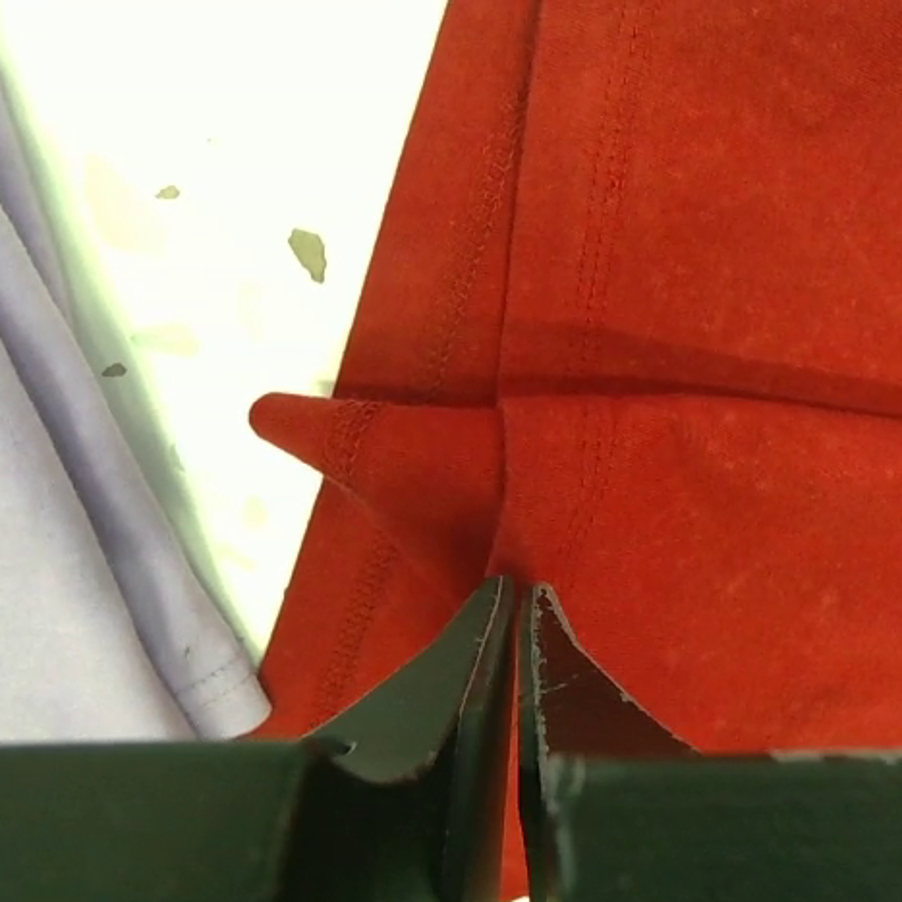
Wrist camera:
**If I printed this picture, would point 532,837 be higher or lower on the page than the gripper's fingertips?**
Lower.

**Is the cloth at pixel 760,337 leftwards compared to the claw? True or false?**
False.

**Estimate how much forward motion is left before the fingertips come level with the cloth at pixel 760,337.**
0.059 metres.

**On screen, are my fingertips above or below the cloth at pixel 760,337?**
Below.

